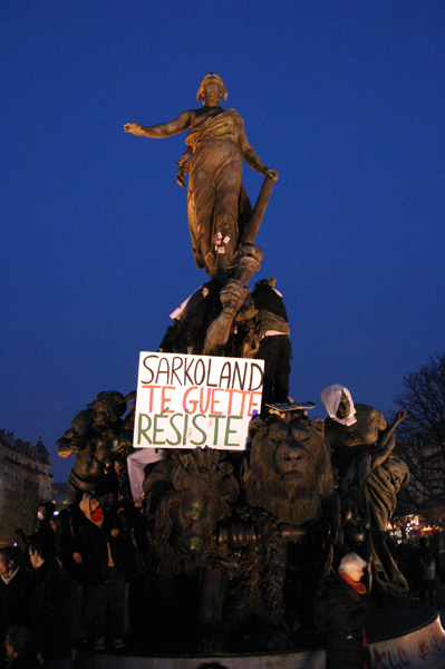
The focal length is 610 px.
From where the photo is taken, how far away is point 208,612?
4051mm

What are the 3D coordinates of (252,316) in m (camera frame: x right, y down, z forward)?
(0.32, -0.19, 6.42)

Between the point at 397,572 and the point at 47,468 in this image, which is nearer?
the point at 397,572

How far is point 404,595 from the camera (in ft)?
18.4

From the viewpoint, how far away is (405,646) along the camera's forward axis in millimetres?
3916

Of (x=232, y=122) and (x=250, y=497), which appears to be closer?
(x=250, y=497)

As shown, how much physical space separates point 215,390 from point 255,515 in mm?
1178

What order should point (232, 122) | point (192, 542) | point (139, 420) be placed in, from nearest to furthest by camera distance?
point (192, 542) → point (139, 420) → point (232, 122)

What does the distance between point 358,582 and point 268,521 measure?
1.30 m

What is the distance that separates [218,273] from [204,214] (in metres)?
1.01

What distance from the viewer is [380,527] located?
635 centimetres

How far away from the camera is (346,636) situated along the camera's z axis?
3.00 m

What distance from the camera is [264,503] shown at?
4508mm

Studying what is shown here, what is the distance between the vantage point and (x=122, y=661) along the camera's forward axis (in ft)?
11.6

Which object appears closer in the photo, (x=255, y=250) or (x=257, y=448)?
(x=257, y=448)

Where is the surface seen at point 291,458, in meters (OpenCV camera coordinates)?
(0.50, 0.90, 4.40)

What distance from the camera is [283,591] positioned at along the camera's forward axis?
4.63 meters

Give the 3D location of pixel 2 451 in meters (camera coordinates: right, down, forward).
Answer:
(-19.43, 10.31, 53.66)

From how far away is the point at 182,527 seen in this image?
171 inches

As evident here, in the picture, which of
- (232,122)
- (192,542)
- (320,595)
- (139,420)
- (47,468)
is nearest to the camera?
(320,595)

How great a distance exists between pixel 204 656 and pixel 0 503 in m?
44.4

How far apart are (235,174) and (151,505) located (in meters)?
4.72

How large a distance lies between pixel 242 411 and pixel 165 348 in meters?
1.98
